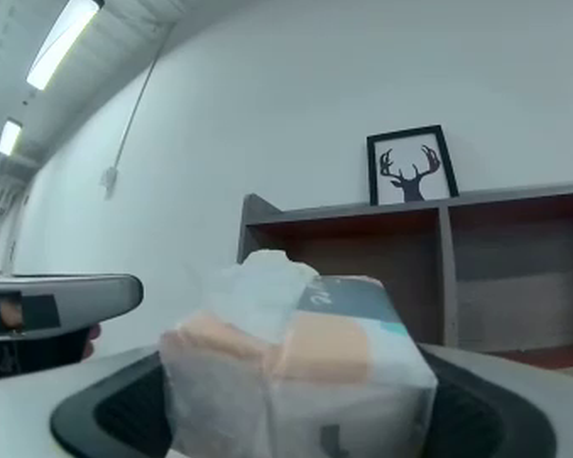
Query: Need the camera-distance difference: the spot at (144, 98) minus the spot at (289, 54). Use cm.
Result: approximately 47.9 cm
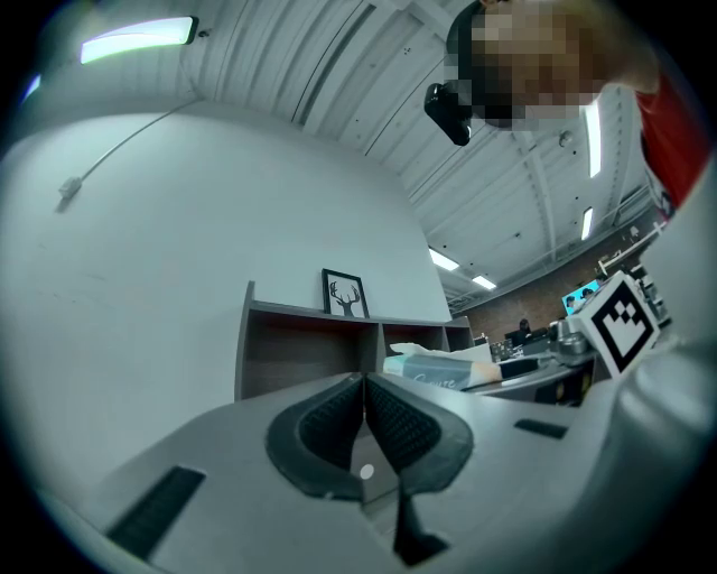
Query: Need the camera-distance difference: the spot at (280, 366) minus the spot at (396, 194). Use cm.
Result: approximately -91.8 cm
